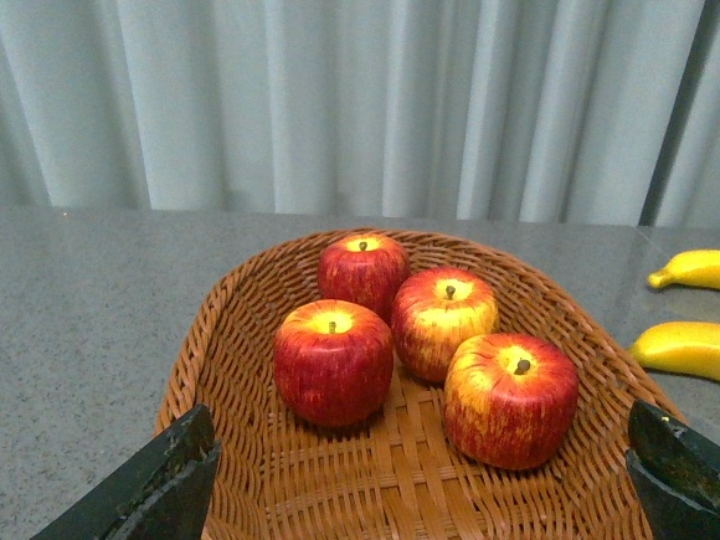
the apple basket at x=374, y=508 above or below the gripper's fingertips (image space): Below
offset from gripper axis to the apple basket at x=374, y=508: Left by 5 mm and down by 143 mm
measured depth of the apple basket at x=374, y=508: 249 mm
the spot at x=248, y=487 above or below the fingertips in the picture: Below
